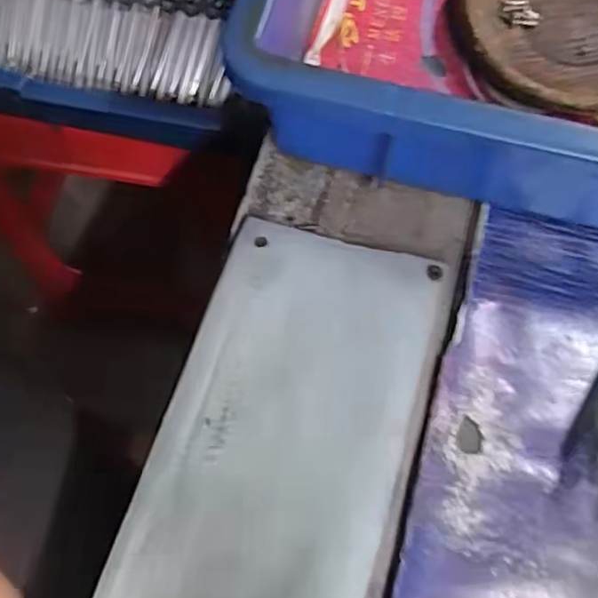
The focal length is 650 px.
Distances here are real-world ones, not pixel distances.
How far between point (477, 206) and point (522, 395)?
0.09 meters

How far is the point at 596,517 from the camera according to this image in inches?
10.18

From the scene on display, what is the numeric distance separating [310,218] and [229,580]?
15.6cm

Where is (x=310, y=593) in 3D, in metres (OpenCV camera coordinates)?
(0.004, 0.108, 0.244)

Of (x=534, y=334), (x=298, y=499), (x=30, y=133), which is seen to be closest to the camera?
(x=298, y=499)

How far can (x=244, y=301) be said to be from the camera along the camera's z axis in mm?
279

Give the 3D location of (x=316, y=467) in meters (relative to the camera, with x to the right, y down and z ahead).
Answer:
(0.007, 0.066, 0.258)

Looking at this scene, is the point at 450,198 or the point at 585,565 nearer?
the point at 585,565

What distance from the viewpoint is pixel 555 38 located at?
1.047ft

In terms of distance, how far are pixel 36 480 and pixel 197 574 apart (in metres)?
0.22

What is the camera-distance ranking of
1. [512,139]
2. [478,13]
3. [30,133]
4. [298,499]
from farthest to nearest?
[30,133] → [478,13] → [298,499] → [512,139]

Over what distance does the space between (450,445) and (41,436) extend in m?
0.28

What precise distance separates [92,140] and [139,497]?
1.191 ft

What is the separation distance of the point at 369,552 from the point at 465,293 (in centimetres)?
11.4

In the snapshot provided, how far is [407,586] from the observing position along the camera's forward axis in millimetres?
247

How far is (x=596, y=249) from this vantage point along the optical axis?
0.970 ft

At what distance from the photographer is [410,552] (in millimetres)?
251

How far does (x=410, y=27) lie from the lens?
32.6 centimetres

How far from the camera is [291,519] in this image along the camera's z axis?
252 mm

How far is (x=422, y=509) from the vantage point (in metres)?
0.26

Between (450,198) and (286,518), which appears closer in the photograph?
(286,518)

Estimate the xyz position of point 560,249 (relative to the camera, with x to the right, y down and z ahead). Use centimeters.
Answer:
(12.1, -2.3, 29.6)

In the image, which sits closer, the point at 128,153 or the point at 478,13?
the point at 478,13
